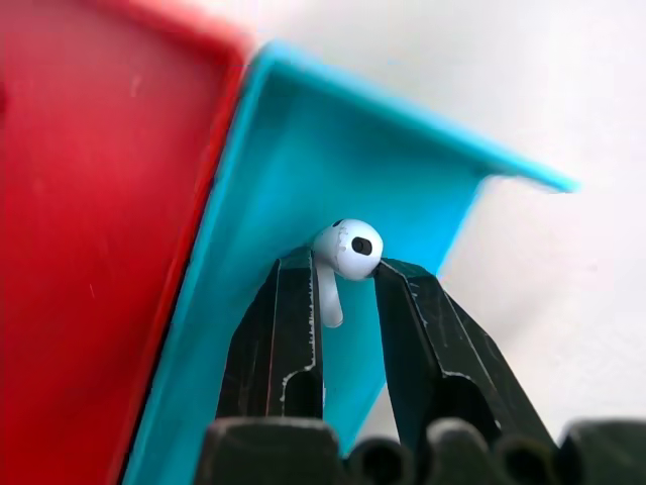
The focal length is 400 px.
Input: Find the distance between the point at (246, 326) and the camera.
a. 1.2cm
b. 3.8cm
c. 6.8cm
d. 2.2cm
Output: c
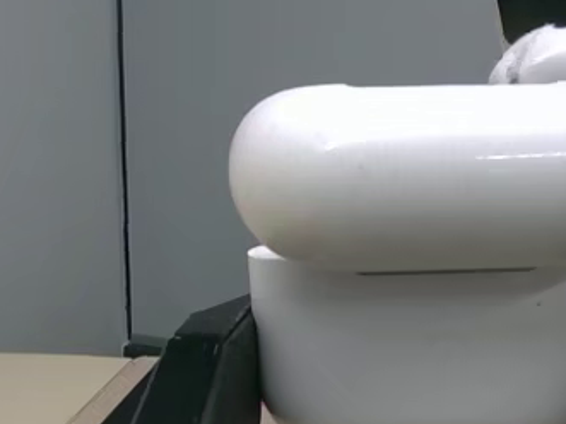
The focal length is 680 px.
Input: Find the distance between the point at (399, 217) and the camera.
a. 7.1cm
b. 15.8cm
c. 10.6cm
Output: a
